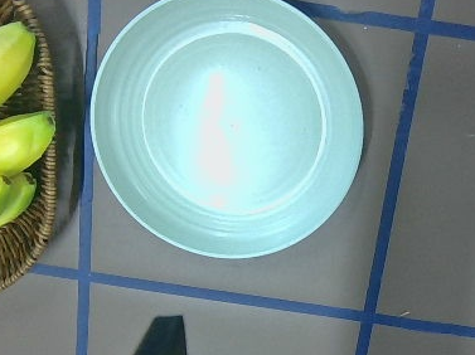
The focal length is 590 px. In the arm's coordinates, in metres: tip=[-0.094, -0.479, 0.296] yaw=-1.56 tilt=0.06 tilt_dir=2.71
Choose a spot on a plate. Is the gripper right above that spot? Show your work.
Plate: at (227, 112)
Where the gripper would land: (353, 138)
Gap right in the image: about -0.094 m
Gap up in the image: about 0.018 m
Image right, in the arm's axes = (cos(yaw), sin(yaw)) = (cos(-1.56), sin(-1.56)) = (0.011, -1.000)
Image up, in the arm's axes = (-sin(yaw), cos(yaw)) = (1.000, 0.011)
Move = gap right * image right + gap up * image up = -0.094 * (0.011, -1.000) + 0.018 * (1.000, 0.011) = (0.017, 0.094) m
Target = tip + move = (-0.094, -0.479) + (0.017, 0.094) = (-0.077, -0.385) m
Length of the move = sqrt(0.017^2 + 0.094^2) = 0.096 m
Lined up (within 0.02 m)? 0.096 >= 0.02, so no
